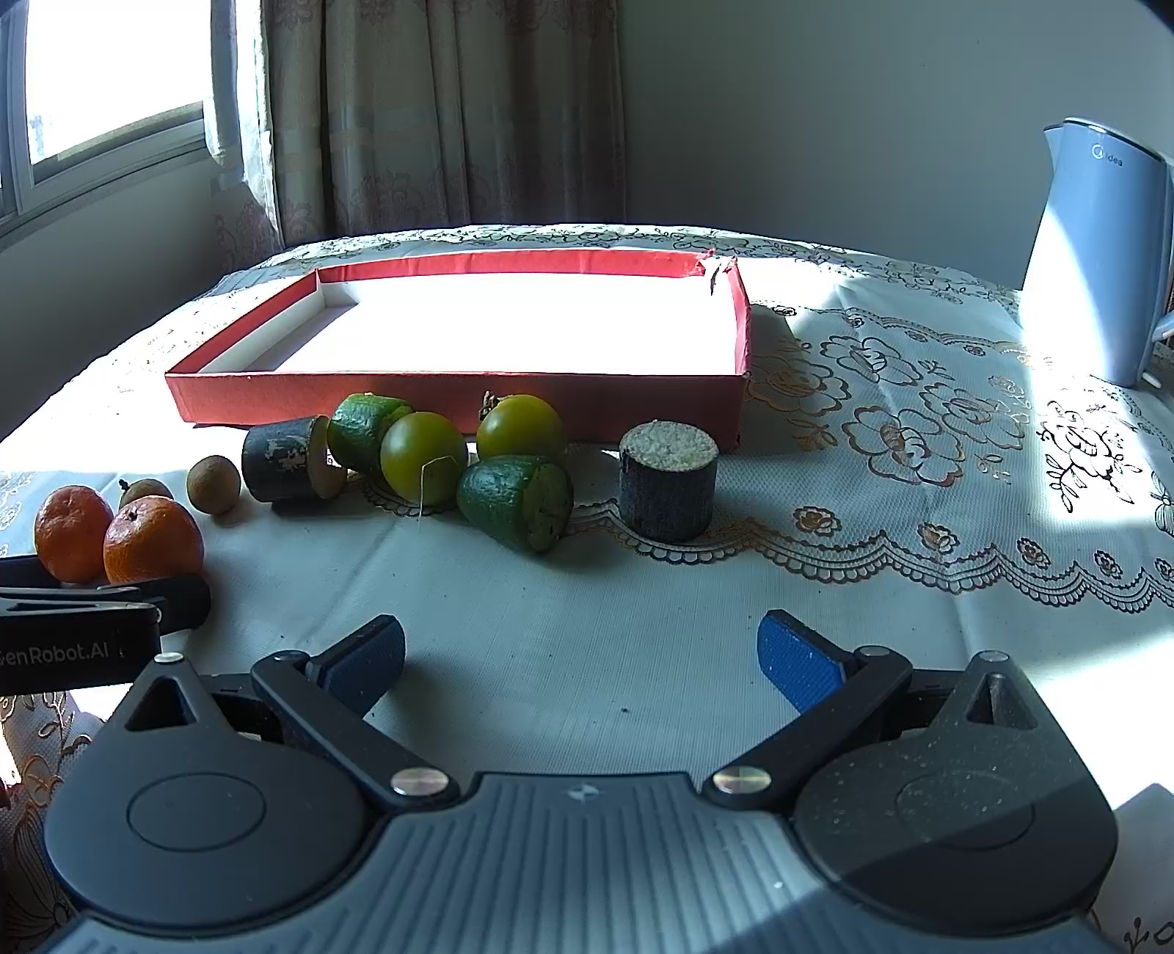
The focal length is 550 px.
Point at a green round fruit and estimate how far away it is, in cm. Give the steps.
Pixel: (422, 455)
Opposite edges: (405, 498), (440, 414)
Size in the image = √((440 − 405)² + (498 − 414)²) = 91 px
Physical size ≈ 3.3 cm
Depth = focal length × physical size ÷ size in the image = 550 × 3.3 ÷ 91 = 19.9 cm
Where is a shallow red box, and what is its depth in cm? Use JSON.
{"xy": [625, 339], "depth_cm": 31.2}
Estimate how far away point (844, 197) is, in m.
0.965
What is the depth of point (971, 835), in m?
0.038
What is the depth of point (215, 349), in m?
0.288
